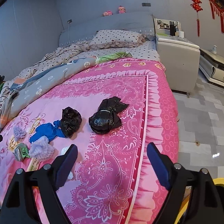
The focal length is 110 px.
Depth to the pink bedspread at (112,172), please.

7.2 in

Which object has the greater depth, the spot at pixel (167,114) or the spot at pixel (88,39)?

the spot at pixel (88,39)

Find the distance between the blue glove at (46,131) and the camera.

11.4 in

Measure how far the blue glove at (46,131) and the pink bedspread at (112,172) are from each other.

9.5 in

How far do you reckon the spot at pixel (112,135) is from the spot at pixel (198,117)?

39.9 in

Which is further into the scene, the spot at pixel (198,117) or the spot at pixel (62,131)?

the spot at pixel (198,117)

